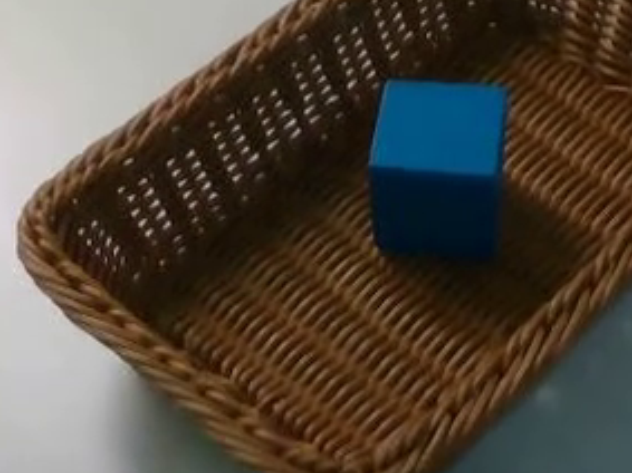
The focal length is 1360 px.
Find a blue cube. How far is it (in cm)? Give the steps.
Position in the image: (436, 157)
Edges: (431, 255), (440, 84)
Apparent span = √((440 − 431)² + (255 − 84)²) = 171 px
Real span ≈ 7.1 cm
Distance = focal length × real span / apparent span = 1360 × 7.1 / 171 = 56.5 cm
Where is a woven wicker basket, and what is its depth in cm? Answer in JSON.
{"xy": [204, 239], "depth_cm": 58.4}
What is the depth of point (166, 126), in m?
0.551
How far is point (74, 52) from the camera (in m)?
0.673
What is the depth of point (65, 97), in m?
0.656
